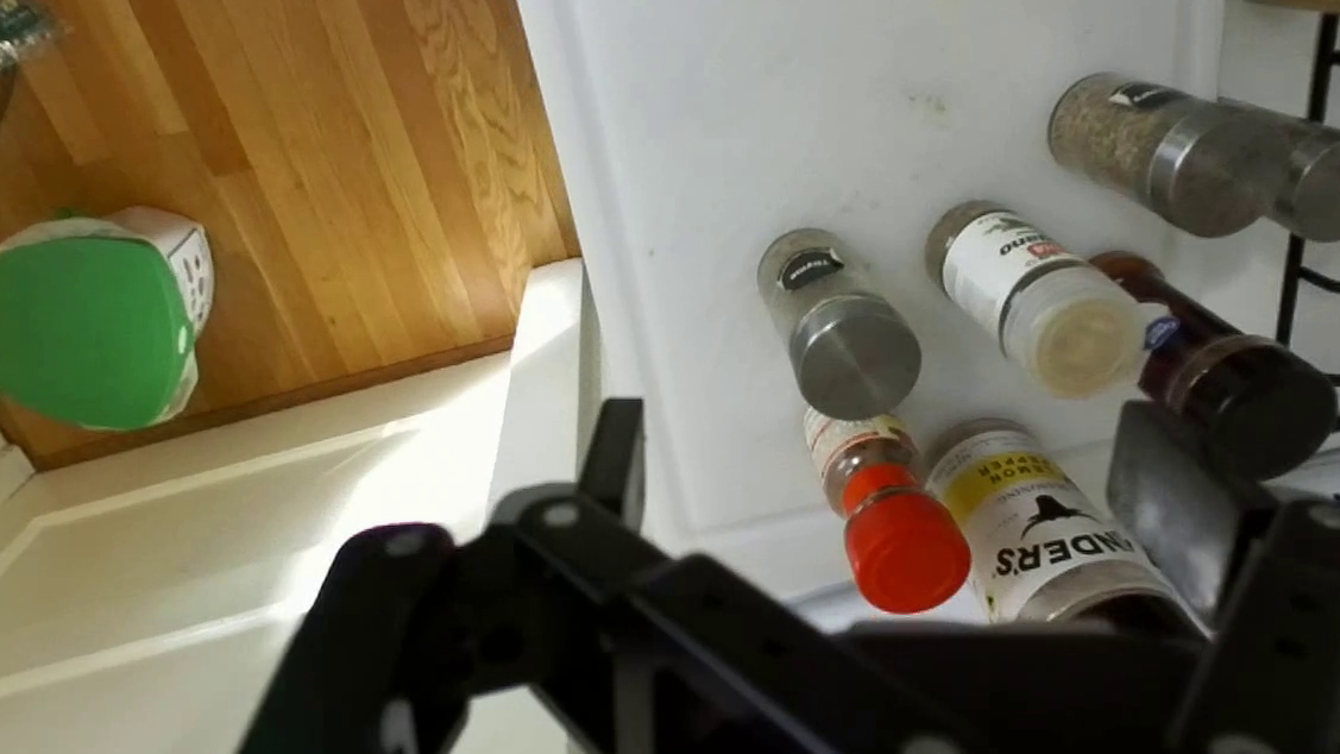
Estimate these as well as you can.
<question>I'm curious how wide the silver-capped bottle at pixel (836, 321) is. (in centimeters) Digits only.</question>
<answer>3.9</answer>
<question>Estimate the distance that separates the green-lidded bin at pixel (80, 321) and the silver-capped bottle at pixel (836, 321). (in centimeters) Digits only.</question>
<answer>117.5</answer>
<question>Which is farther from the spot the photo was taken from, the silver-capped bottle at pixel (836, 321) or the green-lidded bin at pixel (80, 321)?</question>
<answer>green-lidded bin</answer>
